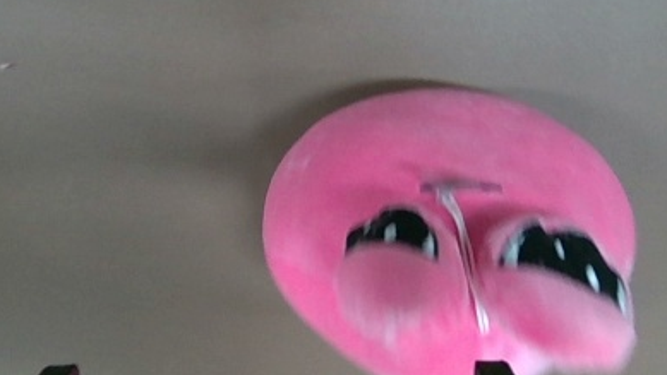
To keep clear of the hot-pink plush toy, should the operator jog the gripper to the right or left, as seen in the camera image?
A. left
B. right
A
Which side edge, right or left, would the hot-pink plush toy leave the frame through if it took the shortest horizontal path out?
A. left
B. right
B
